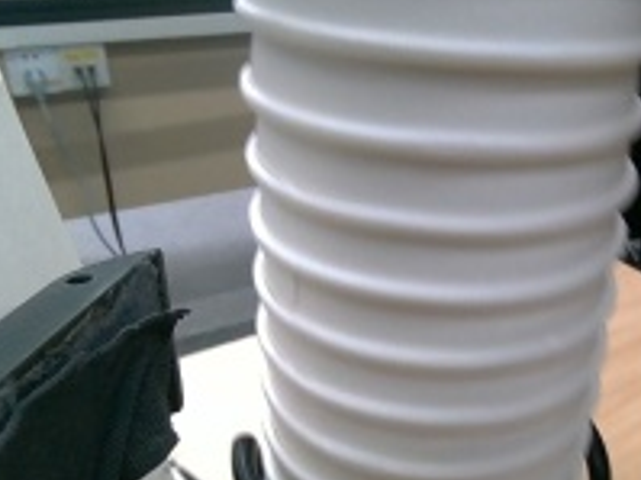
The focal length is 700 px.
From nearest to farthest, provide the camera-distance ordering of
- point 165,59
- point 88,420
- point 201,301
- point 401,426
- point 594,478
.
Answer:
point 88,420
point 401,426
point 594,478
point 165,59
point 201,301

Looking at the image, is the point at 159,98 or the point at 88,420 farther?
the point at 159,98

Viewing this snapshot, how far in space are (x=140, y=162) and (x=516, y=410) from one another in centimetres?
149.5

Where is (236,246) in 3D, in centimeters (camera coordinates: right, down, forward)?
(-23.7, 2.1, 215.7)

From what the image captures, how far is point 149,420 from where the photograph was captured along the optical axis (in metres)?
0.09

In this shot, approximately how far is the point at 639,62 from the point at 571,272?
4.2 centimetres

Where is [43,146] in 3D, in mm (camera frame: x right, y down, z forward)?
(-525, -179, 1481)

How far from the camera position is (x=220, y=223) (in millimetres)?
2123

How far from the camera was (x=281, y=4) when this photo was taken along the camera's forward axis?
0.421ft

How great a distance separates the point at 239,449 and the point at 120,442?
12.5 cm

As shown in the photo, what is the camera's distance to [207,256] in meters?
2.10

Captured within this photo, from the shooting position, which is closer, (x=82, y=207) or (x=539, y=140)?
(x=539, y=140)

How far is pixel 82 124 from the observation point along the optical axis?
1.49 metres

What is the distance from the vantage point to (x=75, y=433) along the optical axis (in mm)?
74

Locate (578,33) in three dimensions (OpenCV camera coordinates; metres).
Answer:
(0.043, -0.035, 0.113)

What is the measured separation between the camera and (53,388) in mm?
71

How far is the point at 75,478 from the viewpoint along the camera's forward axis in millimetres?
74

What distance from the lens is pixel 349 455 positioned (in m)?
0.15

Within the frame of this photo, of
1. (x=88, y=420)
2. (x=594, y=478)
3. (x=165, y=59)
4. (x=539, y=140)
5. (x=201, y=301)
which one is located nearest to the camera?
(x=88, y=420)

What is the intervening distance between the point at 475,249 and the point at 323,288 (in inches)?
1.26

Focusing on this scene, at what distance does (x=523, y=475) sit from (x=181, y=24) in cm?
147.1

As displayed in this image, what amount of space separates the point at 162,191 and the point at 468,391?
1.52 m

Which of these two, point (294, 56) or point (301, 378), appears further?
point (301, 378)
